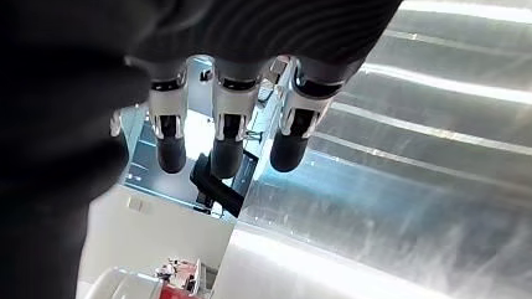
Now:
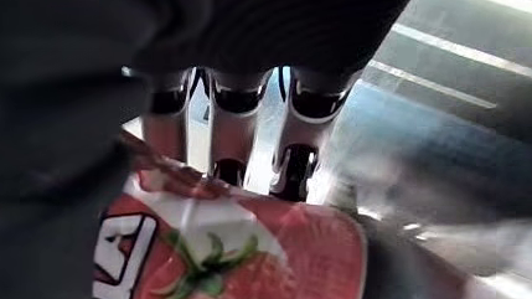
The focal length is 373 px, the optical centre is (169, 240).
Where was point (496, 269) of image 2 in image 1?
out of view
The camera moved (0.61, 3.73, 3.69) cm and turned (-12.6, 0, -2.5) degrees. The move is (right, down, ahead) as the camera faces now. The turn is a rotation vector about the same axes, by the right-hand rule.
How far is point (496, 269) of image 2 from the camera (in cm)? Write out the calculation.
Same point in image 1: out of view, so can't triangulate
Depth ~ 14.9 cm
